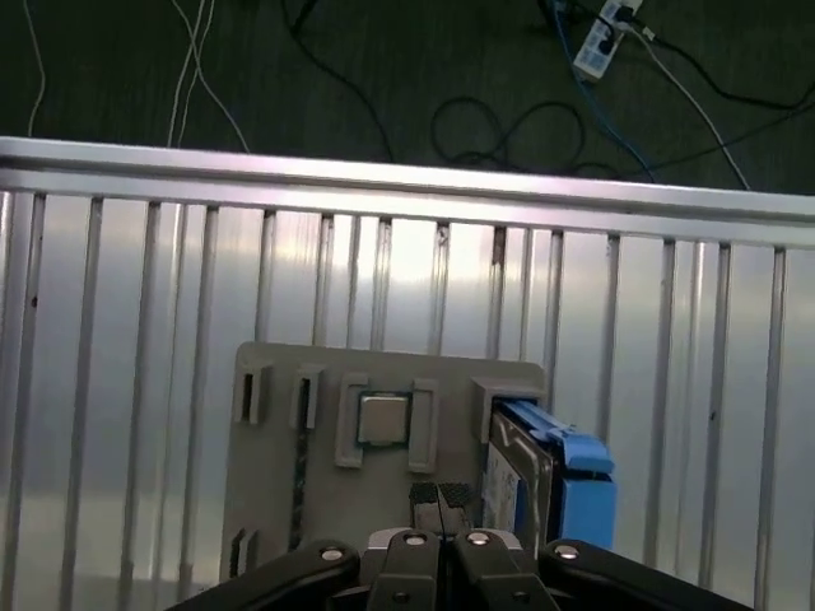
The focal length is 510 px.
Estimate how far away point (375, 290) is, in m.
0.35
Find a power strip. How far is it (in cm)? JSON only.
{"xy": [600, 37], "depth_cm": 118.5}
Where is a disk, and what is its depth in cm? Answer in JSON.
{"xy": [532, 474], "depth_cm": 21.3}
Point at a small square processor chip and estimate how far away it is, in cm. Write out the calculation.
Pixel: (381, 416)
Edges: (381, 444), (385, 393)
Span in pixels = sqrt((385 - 381)^2 + (444 - 393)^2) = 51 px
True span: about 3.3 cm
Depth = focal length * true span / span in pixels = 510 * 3.3 / 51 = 33.0 cm
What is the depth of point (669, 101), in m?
1.21
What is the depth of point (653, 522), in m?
0.35
